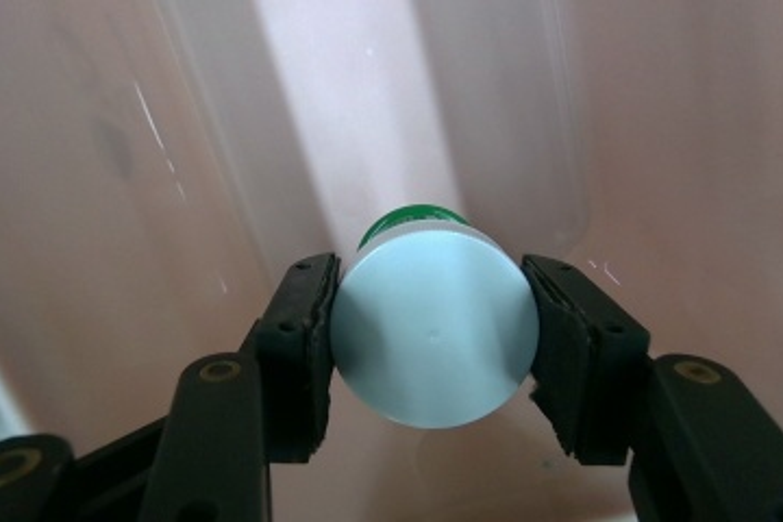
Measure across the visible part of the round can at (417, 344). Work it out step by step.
Real span ≈ 3.9 cm
Edges: (372, 408), (492, 240)
Span in the image = √((492 − 372)² + (408 − 240)²) = 206 px
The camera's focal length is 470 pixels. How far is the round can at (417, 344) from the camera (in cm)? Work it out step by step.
Distance from the camera = focal length × real span ÷ span in the image = 470 × 3.9 ÷ 206 = 8.9 cm
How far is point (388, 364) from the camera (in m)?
0.088
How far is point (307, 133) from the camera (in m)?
0.190
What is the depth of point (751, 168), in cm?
19.6
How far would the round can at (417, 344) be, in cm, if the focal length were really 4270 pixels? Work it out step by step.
Distance from the camera = focal length × real span ÷ span in the image = 4270 × 3.9 ÷ 206 = 80.8 cm
